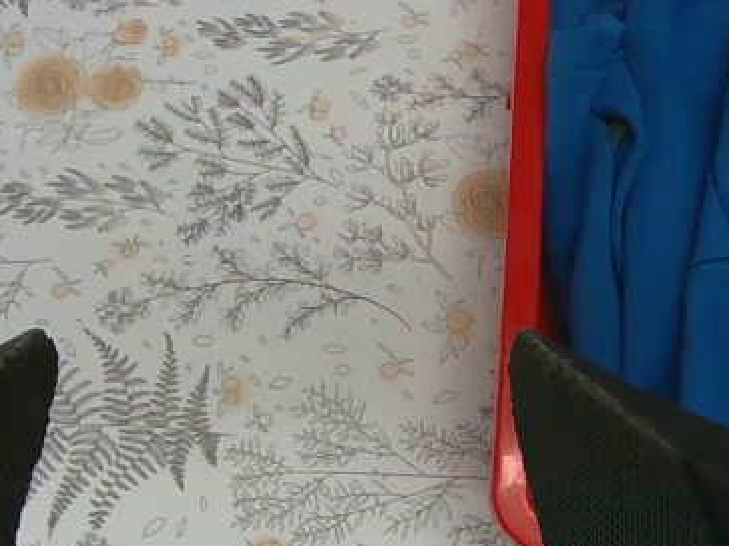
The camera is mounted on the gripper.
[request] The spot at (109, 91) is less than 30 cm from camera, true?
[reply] No.
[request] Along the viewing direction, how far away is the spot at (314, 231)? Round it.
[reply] About 41 cm.
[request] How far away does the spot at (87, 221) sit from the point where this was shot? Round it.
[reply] About 42 cm.
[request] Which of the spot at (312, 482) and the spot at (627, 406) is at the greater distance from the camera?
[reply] The spot at (312, 482).
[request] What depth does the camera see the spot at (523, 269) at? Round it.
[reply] About 32 cm.
